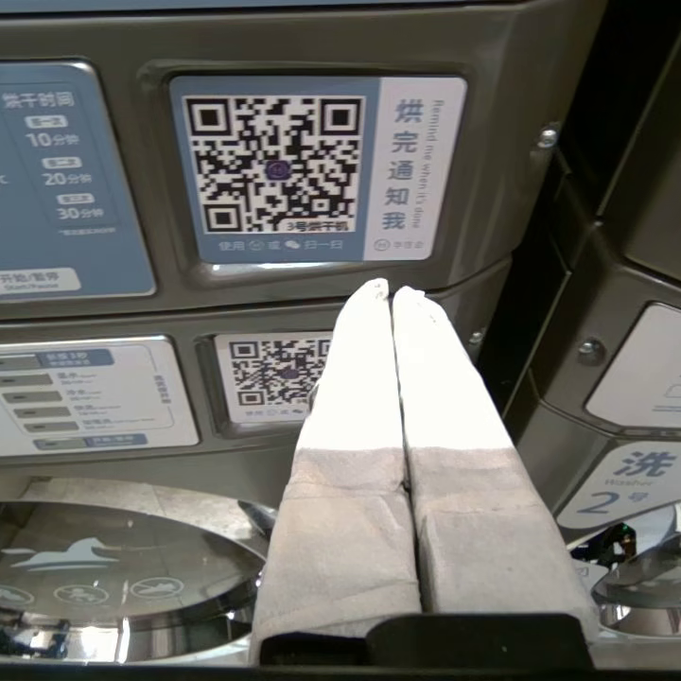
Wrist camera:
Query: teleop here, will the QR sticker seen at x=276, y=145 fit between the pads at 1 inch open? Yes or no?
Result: no
